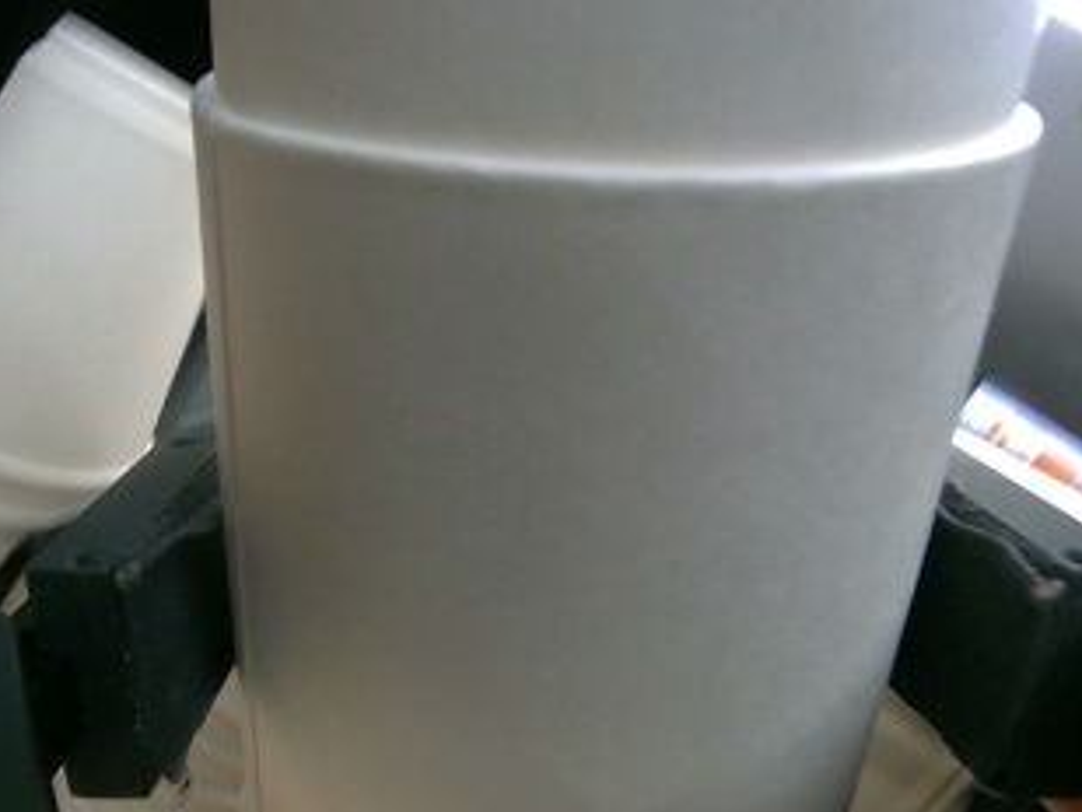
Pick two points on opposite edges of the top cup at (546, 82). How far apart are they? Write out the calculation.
True span ≈ 5.3 cm
Edge pixels: (218, 82), (1024, 82)
Span in pixels = 1024 − 218 = 806 px
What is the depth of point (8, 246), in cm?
19.3
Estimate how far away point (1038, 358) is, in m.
2.575
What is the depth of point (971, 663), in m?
0.073
